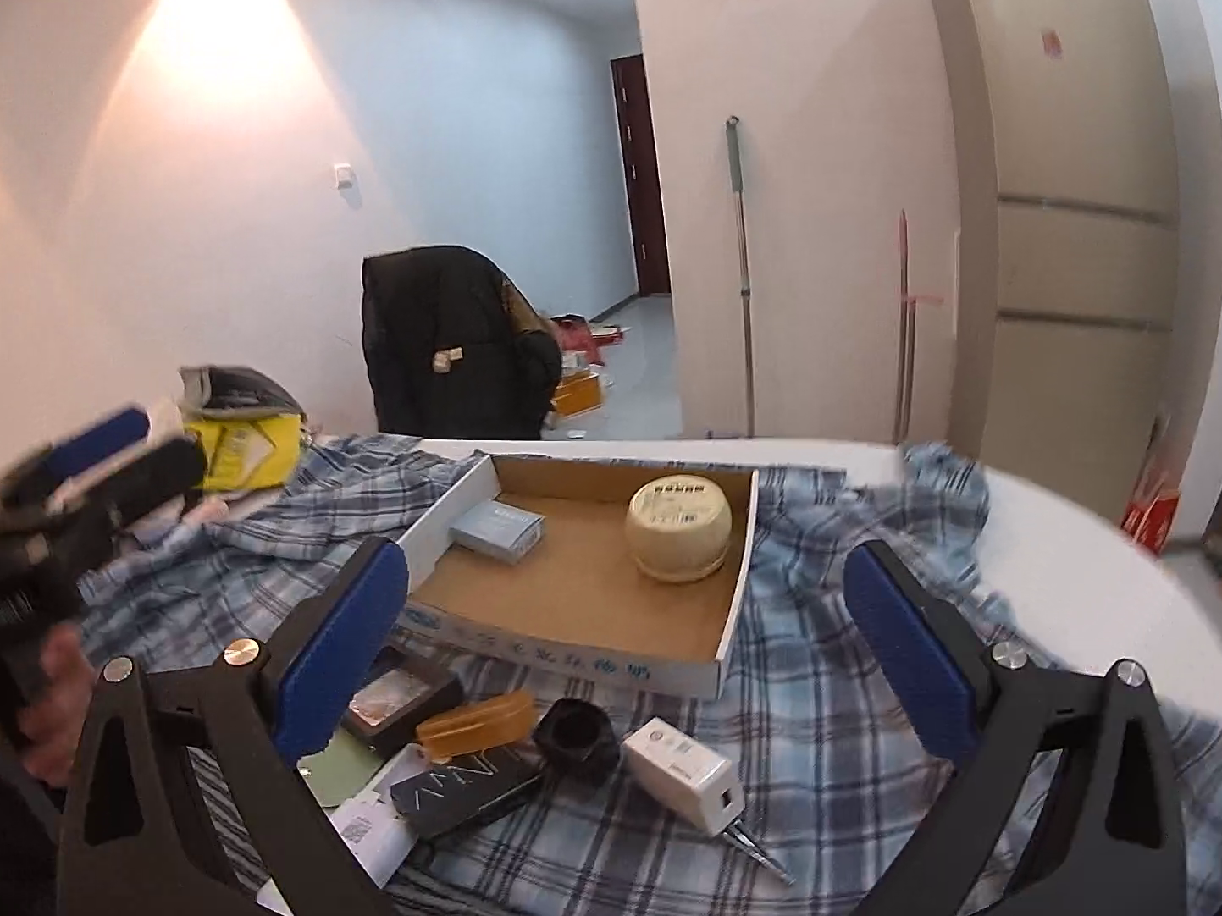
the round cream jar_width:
7.3 cm.
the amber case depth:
20.4 cm.
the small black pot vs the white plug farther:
The small black pot.
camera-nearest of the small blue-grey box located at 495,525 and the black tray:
The black tray.
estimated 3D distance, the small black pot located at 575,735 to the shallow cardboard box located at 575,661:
5.4 cm.
